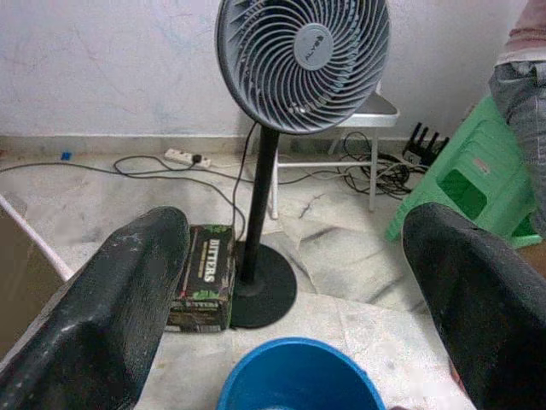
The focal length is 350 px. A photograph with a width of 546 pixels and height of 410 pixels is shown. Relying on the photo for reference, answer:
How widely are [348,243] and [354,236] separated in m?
0.046

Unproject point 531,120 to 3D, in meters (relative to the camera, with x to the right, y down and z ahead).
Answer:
(0.536, -0.178, 0.722)

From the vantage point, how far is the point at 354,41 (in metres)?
0.505

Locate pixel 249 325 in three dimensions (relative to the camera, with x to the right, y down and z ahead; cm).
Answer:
(-6.8, 30.8, 88.9)

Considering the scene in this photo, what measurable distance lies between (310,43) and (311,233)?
2.562ft

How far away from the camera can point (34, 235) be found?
0.889 ft

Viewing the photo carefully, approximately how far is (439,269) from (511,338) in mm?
23

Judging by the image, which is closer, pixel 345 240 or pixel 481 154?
pixel 481 154

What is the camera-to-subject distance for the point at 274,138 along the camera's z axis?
698 mm

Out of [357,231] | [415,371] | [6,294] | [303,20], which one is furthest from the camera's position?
[357,231]

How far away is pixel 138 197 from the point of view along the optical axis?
1.170 meters

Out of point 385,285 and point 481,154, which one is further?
point 385,285

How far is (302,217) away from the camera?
124.1cm

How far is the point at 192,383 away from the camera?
781 millimetres

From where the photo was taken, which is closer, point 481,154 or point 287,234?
point 481,154

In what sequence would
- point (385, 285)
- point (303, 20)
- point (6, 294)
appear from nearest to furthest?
point (6, 294) < point (303, 20) < point (385, 285)

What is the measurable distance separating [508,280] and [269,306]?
2.986 ft

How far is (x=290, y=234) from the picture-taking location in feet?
3.834

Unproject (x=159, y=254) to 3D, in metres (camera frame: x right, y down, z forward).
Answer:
(-0.026, 0.011, 0.077)

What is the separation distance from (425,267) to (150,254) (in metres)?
0.068

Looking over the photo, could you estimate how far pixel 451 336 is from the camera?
0.259 ft

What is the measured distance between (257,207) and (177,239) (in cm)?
72.6

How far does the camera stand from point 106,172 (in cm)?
123.7
